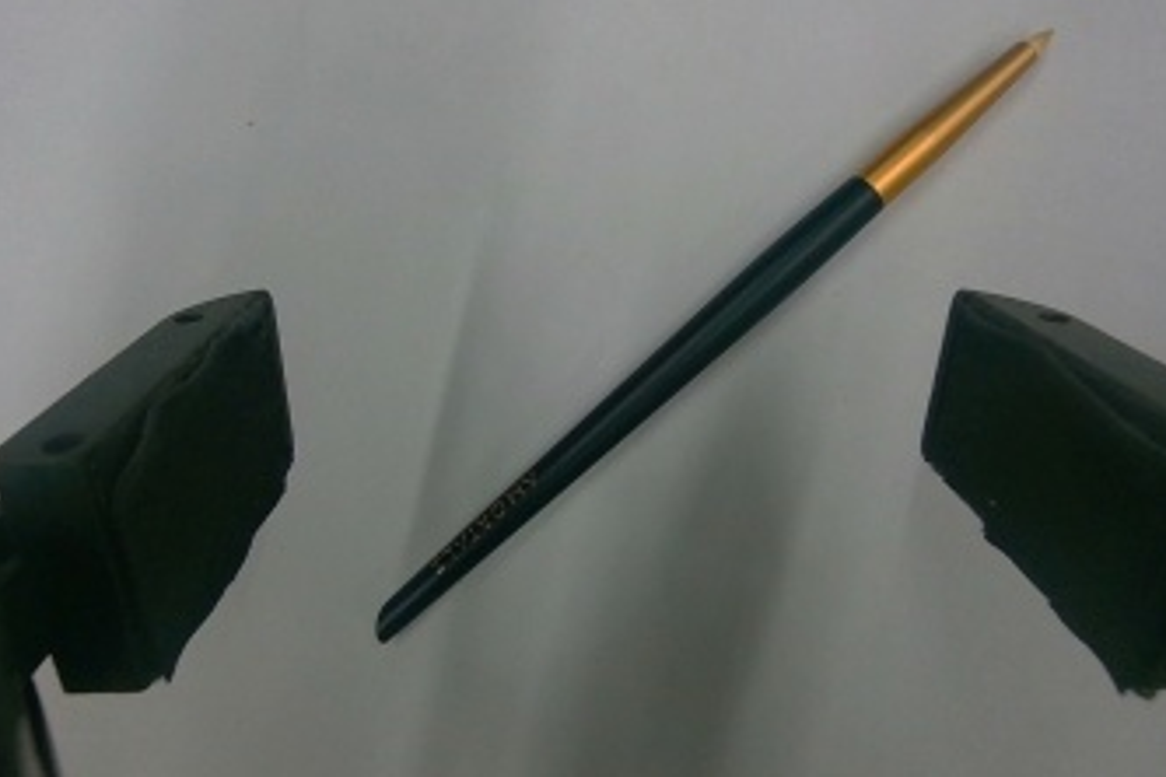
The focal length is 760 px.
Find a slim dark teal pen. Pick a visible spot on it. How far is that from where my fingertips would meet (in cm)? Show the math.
Where the fingertips would meet: at (621, 371), depth ≈ 11.2 cm
Slim dark teal pen: at (653, 372), depth ≈ 12.7 cm
Ahead = object depth - fingertip depth = 12.7 - 11.2 = 1.5 cm
Right of the fingertips ≈ 0.7 cm
Down from the fingertips ≈ 0.1 cm
Straight-line distance = √(ahead² + right² + down²) = √(1.5² + 0.7² + 0.1²) = 1.7 cm
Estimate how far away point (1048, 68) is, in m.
0.129
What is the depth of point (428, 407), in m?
0.134
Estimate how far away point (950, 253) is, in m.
0.130
